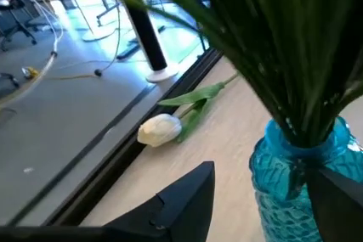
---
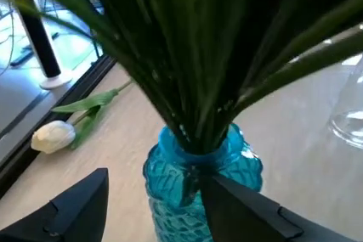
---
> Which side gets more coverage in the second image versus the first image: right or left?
right
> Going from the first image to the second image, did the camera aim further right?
yes
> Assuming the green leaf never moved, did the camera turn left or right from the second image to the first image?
left
